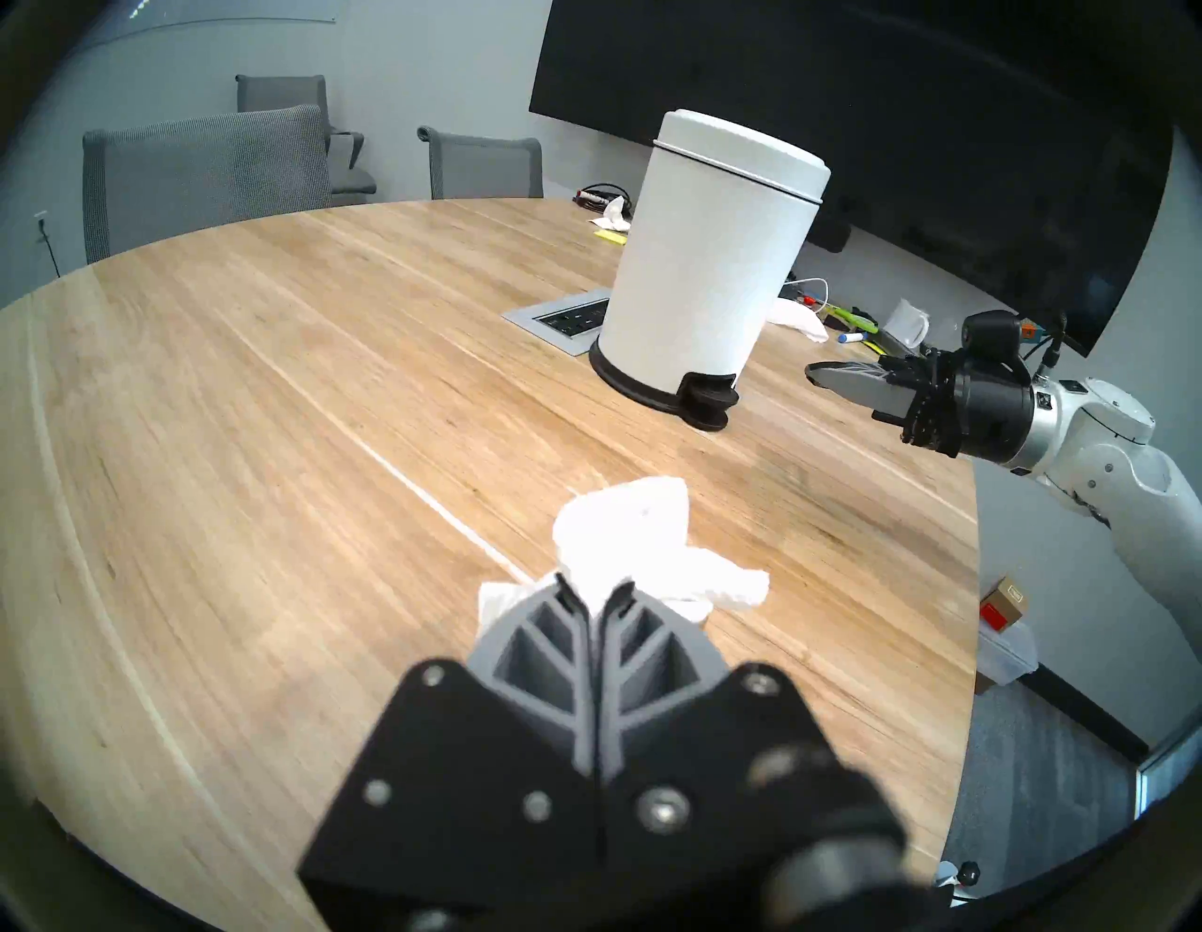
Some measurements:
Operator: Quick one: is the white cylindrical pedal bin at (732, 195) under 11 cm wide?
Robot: nope
